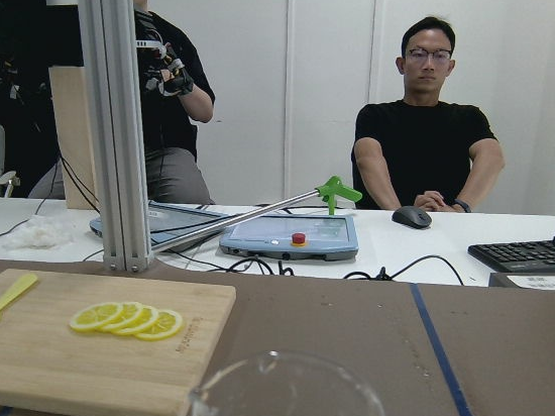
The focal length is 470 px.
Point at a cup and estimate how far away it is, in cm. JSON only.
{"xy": [282, 407], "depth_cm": 25.5}
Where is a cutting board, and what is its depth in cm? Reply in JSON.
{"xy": [30, 362], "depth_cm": 44.9}
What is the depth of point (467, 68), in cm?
229.5
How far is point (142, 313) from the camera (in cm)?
51.6
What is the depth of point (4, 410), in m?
0.409
